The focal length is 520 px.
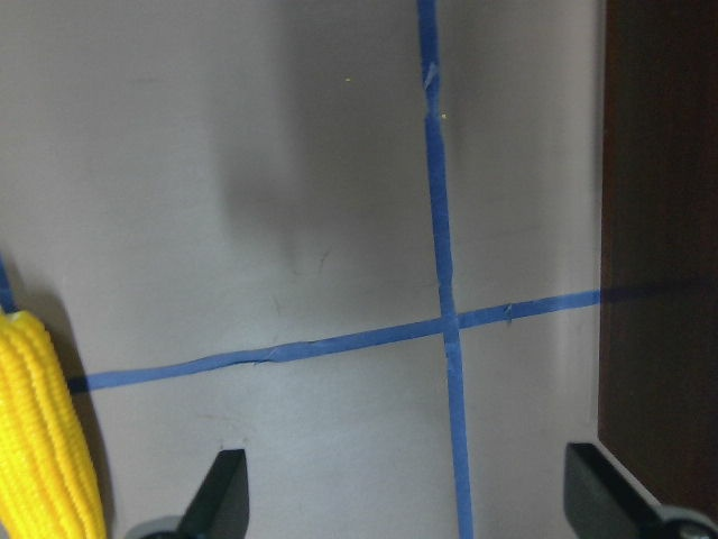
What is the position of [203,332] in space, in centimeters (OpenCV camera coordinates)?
(-9.2, 3.5, 30.1)

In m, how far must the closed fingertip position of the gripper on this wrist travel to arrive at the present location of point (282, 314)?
0.159

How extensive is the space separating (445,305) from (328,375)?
0.084 meters

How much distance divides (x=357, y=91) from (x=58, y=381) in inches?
8.57

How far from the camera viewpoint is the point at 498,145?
0.296 m

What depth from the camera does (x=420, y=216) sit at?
0.985 feet

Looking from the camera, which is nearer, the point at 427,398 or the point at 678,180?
the point at 678,180

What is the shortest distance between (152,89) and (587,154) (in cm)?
24.3

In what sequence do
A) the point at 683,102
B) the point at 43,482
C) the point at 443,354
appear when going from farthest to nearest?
1. the point at 443,354
2. the point at 43,482
3. the point at 683,102

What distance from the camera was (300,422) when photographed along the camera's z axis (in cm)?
32.4

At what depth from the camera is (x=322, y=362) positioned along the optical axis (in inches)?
12.41

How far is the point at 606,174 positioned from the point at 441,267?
4.36 inches

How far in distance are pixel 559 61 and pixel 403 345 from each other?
0.607ft

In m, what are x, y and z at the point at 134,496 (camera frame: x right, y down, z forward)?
(-0.141, 0.139, 0.321)

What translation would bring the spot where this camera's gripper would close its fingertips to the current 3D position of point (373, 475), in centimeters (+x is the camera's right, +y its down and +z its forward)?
(-0.5, 7.6, 18.0)

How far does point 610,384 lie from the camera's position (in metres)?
0.332

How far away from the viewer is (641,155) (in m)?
0.274

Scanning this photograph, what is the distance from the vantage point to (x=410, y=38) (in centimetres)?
27.5

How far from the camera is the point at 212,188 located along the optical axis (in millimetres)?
281

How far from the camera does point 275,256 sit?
295 millimetres

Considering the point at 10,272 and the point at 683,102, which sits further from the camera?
the point at 10,272

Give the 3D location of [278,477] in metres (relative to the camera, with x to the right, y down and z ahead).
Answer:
(-0.053, 0.131, 0.331)

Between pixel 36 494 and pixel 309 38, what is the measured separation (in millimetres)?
271

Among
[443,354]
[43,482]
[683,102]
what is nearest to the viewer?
[683,102]

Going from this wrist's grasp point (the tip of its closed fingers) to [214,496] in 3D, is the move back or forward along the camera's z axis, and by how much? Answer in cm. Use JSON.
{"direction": "back", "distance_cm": 4.0}

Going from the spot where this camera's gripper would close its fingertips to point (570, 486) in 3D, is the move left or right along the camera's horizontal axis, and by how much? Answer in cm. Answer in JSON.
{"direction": "right", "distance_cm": 4.4}
